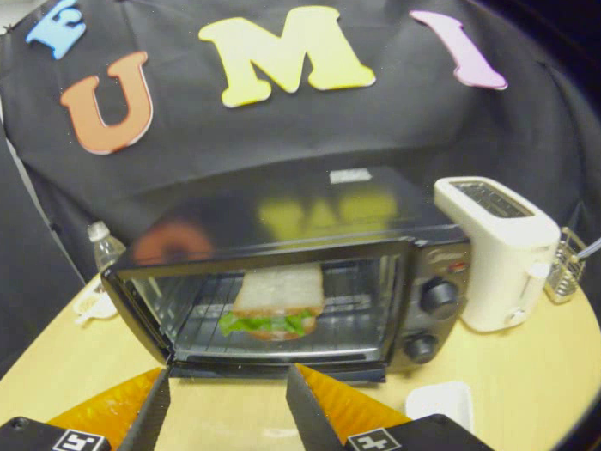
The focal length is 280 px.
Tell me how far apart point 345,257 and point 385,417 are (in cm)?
13.1

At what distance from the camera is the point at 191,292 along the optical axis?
34.3cm

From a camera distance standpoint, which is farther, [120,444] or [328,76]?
[328,76]

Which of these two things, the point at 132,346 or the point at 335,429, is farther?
the point at 132,346

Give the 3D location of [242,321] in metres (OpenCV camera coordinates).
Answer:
(-0.065, 0.129, 0.303)

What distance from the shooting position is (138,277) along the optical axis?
0.219 metres

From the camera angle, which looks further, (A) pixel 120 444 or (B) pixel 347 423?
(B) pixel 347 423

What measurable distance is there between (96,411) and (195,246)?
186 mm

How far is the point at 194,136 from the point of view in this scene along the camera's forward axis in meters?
0.612

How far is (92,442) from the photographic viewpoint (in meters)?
0.037

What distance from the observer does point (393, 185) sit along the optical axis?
0.312m

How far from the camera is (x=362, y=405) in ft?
0.307

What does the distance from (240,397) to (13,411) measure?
43.1cm

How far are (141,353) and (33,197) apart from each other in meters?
0.847

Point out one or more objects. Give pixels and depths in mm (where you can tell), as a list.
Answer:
- wire utensil basket (567, 267)
- white toaster (500, 254)
- small white dish (441, 400)
- sandwich (277, 301)
- black electric oven (430, 250): 185 mm

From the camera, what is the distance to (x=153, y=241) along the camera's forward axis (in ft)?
0.875

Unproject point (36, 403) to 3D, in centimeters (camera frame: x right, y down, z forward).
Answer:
(-40.4, 32.3, 19.2)

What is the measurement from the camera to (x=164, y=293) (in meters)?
0.284
